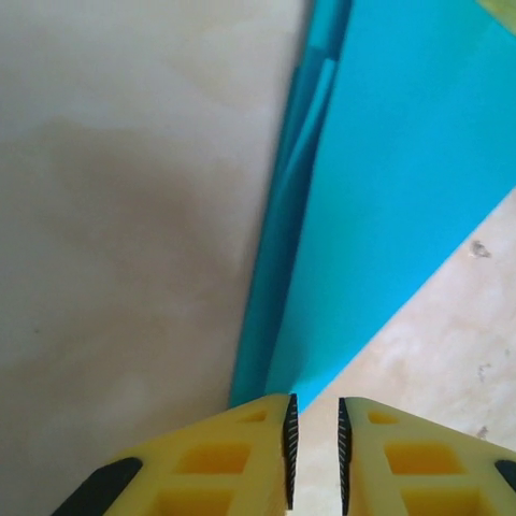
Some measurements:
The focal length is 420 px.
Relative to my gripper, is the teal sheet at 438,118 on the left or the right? Right
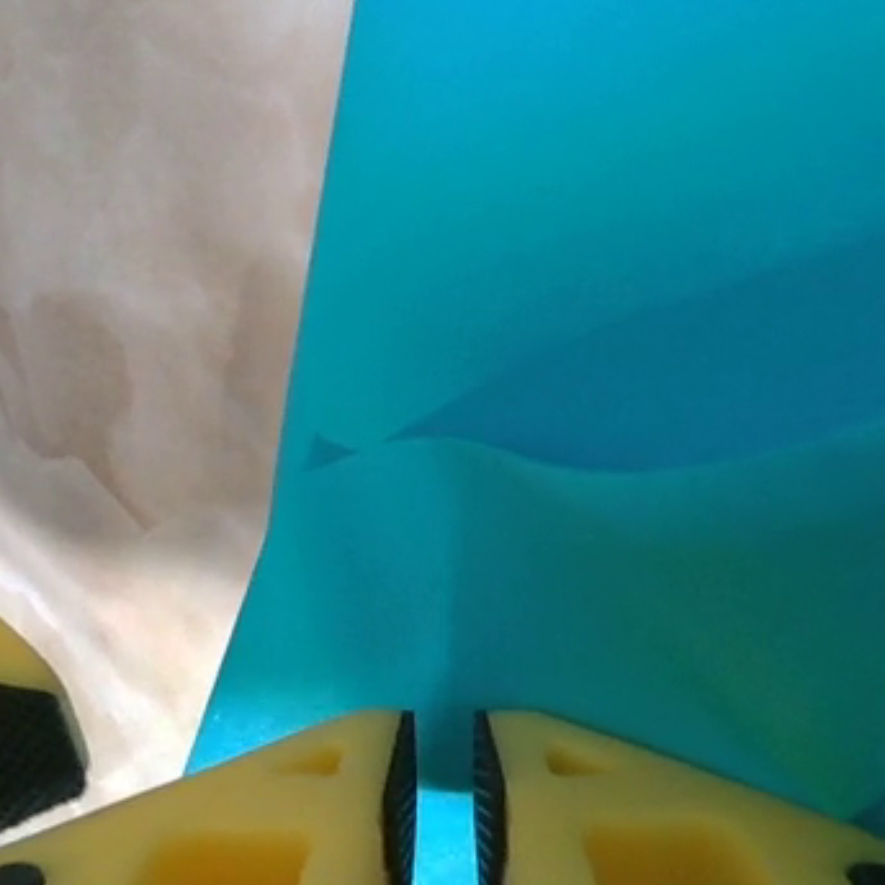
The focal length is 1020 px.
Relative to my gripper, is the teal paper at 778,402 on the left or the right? Right
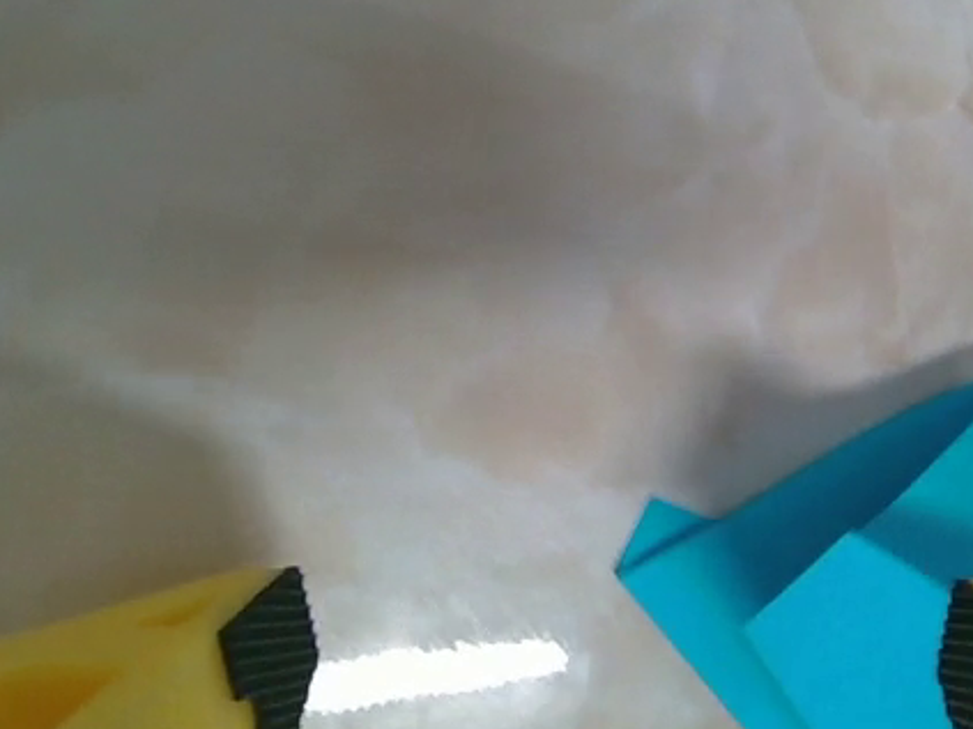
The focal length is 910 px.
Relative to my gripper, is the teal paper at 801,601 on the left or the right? Right
